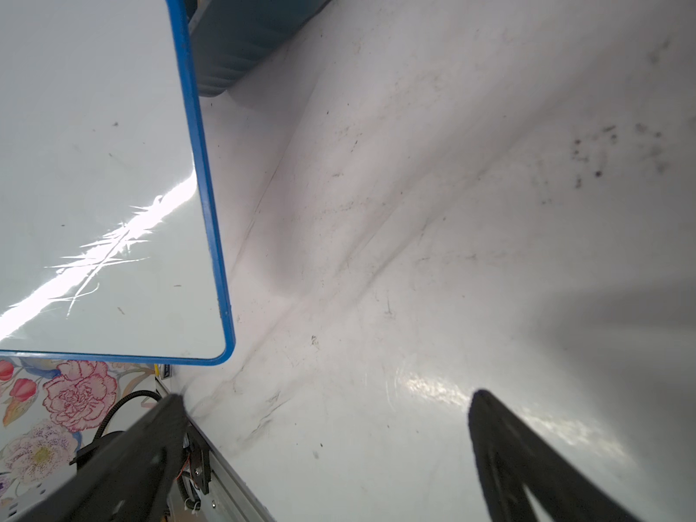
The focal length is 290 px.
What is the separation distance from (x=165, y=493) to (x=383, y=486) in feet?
0.467

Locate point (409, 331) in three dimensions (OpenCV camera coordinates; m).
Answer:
(0.033, 0.035, 0.163)

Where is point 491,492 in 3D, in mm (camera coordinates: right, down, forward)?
(41, 63, 91)

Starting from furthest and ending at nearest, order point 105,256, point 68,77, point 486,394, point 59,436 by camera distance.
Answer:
point 59,436
point 105,256
point 68,77
point 486,394

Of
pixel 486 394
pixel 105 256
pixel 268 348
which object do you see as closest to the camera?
pixel 486 394

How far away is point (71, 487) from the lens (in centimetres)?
5.8

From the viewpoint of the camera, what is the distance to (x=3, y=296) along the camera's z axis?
0.528 feet

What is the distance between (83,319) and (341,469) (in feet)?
0.627

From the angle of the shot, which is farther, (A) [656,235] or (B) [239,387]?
(B) [239,387]

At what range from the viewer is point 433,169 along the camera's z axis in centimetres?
14.5

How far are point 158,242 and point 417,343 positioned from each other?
0.143 m

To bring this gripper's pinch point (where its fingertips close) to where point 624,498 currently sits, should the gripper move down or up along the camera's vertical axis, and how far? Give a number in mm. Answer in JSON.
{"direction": "down", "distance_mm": 26}

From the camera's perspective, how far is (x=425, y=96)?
14.4 cm

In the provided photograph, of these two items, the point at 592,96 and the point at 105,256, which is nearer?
the point at 592,96

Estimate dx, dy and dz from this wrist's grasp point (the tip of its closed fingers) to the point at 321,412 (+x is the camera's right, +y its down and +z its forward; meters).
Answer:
(-0.013, 0.059, 0.128)

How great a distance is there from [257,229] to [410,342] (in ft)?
0.585

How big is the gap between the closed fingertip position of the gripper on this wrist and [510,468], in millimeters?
53

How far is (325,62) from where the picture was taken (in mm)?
190

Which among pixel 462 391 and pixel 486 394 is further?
pixel 462 391

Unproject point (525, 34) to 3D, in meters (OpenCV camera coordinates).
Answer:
(0.067, -0.081, 0.115)

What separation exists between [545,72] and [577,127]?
0.023 meters

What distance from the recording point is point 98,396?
65.9 cm

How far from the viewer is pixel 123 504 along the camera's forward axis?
68 mm

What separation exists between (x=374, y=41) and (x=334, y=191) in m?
0.082

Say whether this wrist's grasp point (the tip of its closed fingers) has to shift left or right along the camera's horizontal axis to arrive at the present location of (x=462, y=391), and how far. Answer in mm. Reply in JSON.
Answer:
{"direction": "right", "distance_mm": 61}

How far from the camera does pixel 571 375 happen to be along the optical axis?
116 mm

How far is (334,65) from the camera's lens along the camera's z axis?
184 millimetres
